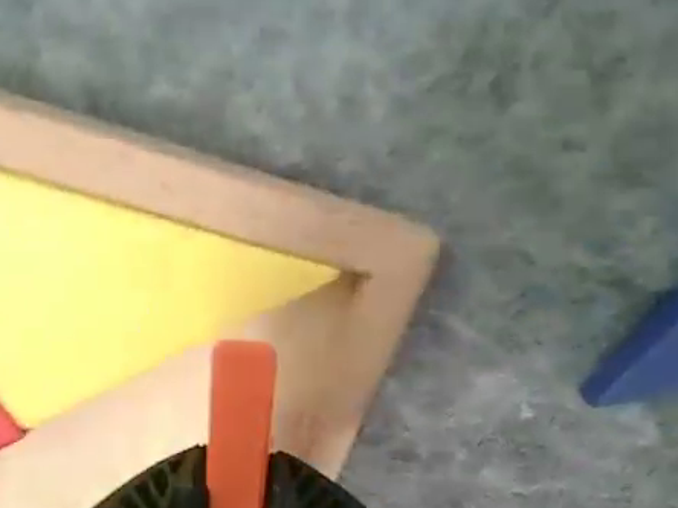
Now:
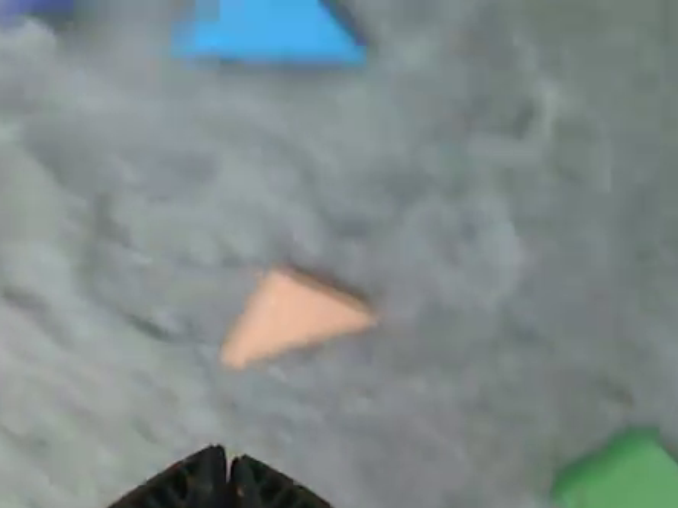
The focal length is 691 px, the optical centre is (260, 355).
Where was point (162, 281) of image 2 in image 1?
out of view
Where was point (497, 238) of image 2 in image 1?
out of view
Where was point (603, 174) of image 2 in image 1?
out of view
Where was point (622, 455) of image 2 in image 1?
out of view
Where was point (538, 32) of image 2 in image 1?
out of view
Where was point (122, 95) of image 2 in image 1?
[648, 476]
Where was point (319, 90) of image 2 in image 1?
out of view
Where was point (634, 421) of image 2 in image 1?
out of view
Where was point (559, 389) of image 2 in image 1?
out of view
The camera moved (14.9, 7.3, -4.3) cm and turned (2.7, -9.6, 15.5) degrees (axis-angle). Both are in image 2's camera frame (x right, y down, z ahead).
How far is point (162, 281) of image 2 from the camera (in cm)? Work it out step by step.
Match in image 1: out of view, so can't triangulate
Depth ~ 20.3 cm
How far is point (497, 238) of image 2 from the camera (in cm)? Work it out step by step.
Match in image 1: out of view, so can't triangulate
Depth ~ 18.9 cm
